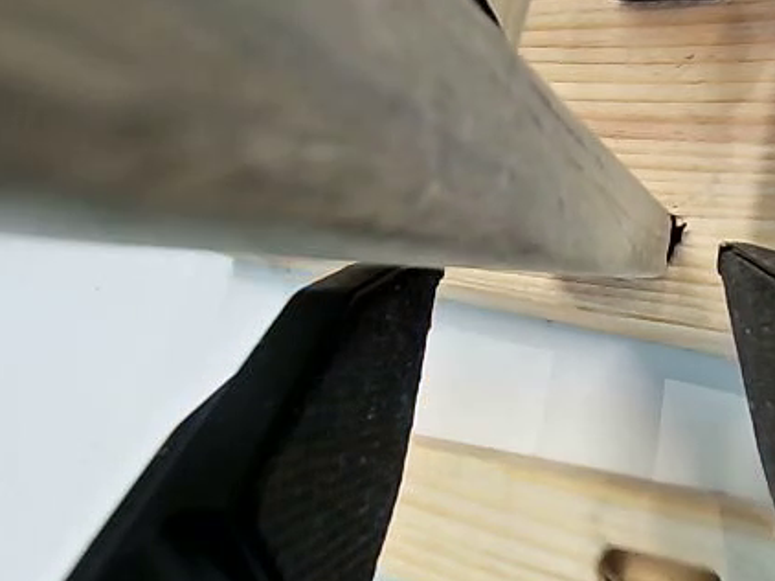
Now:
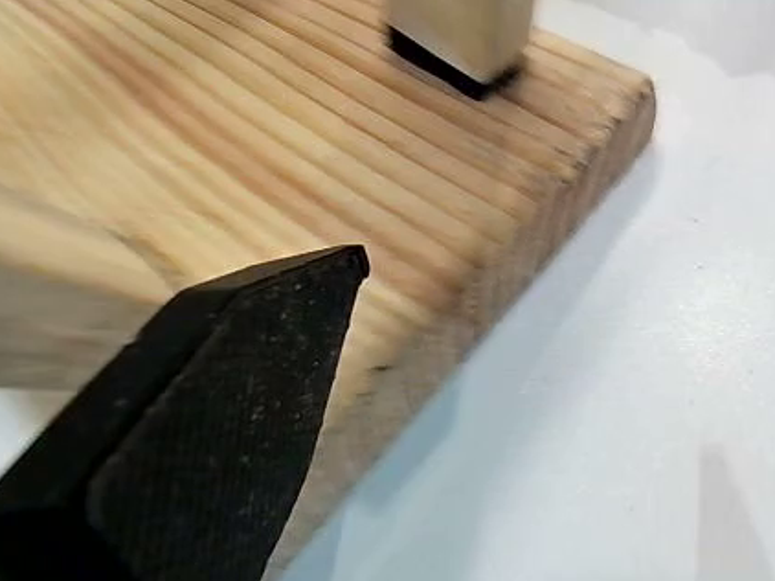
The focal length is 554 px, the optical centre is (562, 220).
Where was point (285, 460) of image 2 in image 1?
on the gripper
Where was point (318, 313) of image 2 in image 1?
on the gripper
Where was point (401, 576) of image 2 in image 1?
out of view
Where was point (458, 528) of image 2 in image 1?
out of view
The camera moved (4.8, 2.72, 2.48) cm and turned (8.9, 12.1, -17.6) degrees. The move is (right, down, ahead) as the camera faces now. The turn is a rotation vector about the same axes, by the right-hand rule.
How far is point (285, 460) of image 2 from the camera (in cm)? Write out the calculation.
In image 1: it moves with the camera, so can't triangulate
Estimated depth ≈ 7.5 cm
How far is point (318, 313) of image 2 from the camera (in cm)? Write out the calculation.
In image 1: it moves with the camera, so can't triangulate
Estimated depth ≈ 8.6 cm
